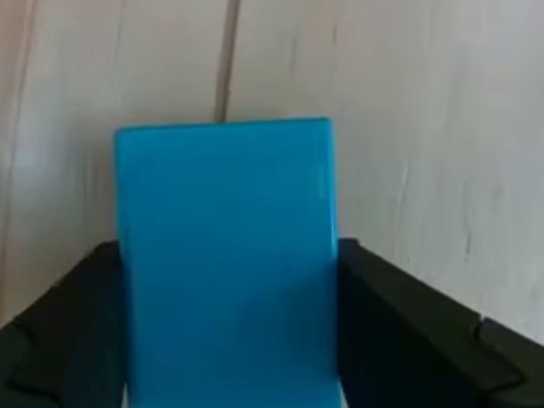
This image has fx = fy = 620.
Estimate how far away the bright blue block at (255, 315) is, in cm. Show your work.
True size ≈ 3.0 cm
Edge pixels: (129, 322), (333, 312)
Apparent size = √((333 − 129)² + (322 − 312)²) = 204 px
Distance = focal length × true size ÷ apparent size = 620 × 3.0 ÷ 204 = 9.1 cm
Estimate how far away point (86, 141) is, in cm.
10.8
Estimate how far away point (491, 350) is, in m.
0.067
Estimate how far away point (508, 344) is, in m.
0.068
